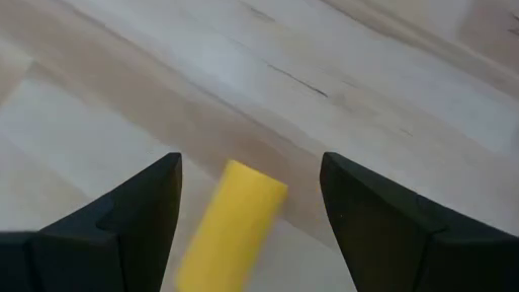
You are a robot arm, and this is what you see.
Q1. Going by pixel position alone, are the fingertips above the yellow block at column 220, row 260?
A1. Yes.

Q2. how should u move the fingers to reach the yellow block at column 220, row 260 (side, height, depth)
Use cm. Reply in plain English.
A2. Getting the fingertips onto the yellow block requires moving 1.2 centimetres left, 5.4 centimetres down and 1.4 centimetres forward.

